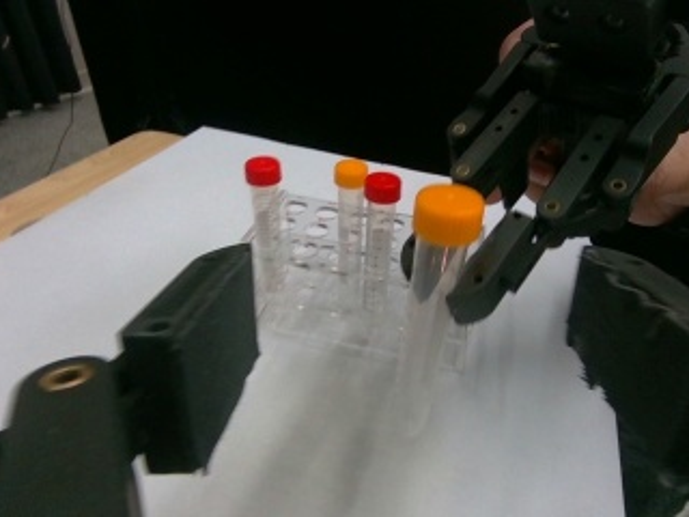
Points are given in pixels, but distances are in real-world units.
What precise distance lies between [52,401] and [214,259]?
0.039 m

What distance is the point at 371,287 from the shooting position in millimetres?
298

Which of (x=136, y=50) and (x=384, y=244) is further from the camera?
(x=136, y=50)

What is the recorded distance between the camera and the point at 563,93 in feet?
0.585

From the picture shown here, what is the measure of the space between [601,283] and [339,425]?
223 mm

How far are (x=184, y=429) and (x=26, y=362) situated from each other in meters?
0.303

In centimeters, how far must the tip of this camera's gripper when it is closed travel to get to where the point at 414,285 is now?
4.5

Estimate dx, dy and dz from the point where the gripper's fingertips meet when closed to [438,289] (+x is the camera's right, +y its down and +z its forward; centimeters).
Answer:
(1.5, 0.3, 4.1)

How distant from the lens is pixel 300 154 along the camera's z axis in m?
0.579

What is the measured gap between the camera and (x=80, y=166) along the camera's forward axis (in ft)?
1.870

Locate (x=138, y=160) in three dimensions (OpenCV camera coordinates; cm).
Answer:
(-25.2, -12.0, 58.8)

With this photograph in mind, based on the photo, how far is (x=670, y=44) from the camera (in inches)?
6.51

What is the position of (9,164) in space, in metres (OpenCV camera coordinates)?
(-1.258, -0.353, 1.821)

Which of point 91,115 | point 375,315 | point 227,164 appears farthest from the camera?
point 91,115

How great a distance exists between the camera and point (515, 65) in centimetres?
19.2

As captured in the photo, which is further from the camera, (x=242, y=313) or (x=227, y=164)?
(x=227, y=164)

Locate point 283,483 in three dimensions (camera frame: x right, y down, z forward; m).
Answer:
(-0.033, 0.121, 0.252)

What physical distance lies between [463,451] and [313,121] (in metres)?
1.044

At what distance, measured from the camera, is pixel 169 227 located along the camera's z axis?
1.450 ft

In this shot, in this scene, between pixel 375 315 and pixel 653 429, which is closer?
pixel 653 429

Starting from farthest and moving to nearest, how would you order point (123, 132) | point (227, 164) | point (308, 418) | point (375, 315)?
point (123, 132)
point (227, 164)
point (375, 315)
point (308, 418)

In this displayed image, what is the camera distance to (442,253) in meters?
0.144

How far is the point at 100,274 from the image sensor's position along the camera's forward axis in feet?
1.264

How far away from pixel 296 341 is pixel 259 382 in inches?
1.64

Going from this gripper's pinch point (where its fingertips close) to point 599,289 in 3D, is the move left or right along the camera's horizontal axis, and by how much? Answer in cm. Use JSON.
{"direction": "right", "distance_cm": 3.3}

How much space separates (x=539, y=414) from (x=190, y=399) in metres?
0.272

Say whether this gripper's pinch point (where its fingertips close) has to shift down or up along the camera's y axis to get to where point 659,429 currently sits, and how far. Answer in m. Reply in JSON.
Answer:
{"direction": "down", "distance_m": 0.019}
